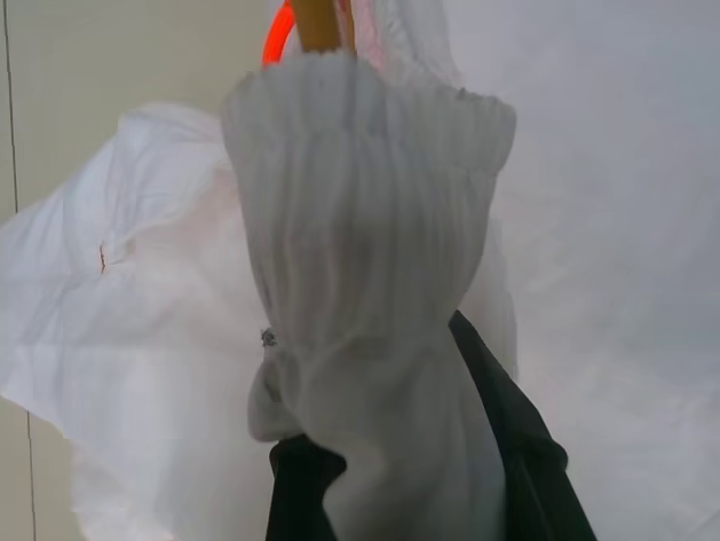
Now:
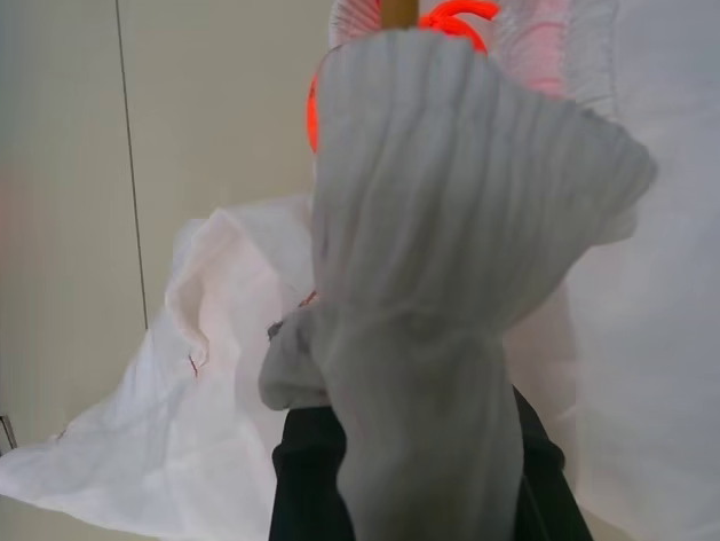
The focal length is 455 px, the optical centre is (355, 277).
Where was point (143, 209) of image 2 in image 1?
out of view
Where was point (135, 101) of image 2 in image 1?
out of view
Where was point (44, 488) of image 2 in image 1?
out of view
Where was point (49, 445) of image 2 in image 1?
out of view
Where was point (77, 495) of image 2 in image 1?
out of view
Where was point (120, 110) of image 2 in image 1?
out of view
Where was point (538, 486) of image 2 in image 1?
on the gripper
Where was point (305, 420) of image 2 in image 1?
on the gripper
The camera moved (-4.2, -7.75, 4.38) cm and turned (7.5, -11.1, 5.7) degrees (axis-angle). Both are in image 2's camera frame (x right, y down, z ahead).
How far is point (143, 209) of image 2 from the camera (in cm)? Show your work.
In image 1: out of view, so can't triangulate
Estimated depth ≈ 29.2 cm
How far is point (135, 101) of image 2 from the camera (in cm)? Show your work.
In image 1: out of view, so can't triangulate
Estimated depth ≈ 32.2 cm
